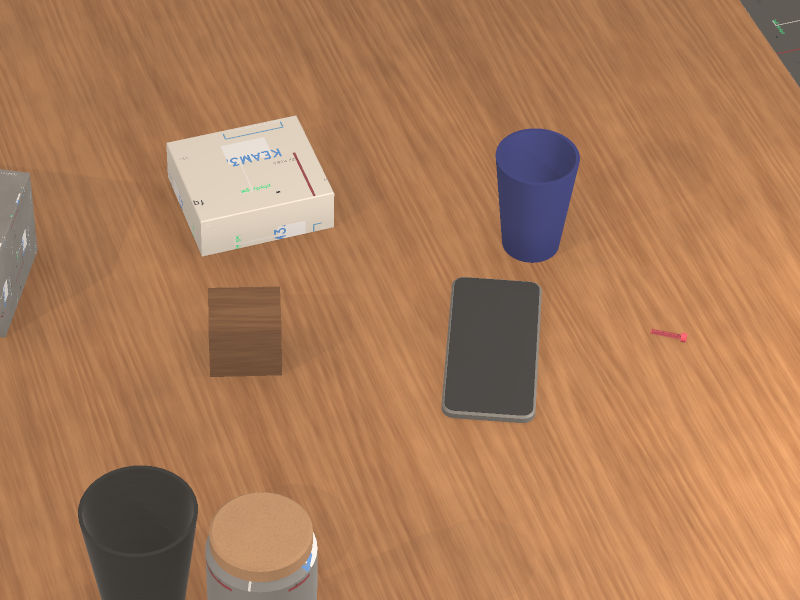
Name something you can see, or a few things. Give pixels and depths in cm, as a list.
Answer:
- block (245, 331): 209.0 cm
- cup (136, 527): 195.3 cm

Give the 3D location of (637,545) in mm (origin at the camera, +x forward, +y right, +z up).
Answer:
(2014, 178, -184)

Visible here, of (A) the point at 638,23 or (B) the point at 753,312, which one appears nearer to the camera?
(B) the point at 753,312

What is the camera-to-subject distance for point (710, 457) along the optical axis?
2078 mm

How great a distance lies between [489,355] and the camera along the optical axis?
2.138 m

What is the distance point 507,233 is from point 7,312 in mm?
413

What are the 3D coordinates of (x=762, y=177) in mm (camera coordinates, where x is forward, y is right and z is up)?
(2306, 312, 105)

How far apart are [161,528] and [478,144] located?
53.9 centimetres

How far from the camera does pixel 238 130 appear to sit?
227.2 centimetres

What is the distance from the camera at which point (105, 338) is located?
215.2 cm

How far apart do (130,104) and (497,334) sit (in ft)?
1.384

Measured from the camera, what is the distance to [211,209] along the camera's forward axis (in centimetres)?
220.2

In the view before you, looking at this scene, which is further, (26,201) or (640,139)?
(640,139)

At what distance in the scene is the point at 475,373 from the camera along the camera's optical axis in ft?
6.966

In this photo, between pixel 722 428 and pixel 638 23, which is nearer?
pixel 722 428

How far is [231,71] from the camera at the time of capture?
238.7 cm

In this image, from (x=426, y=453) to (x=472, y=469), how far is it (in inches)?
1.52

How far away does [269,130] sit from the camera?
2.273 meters
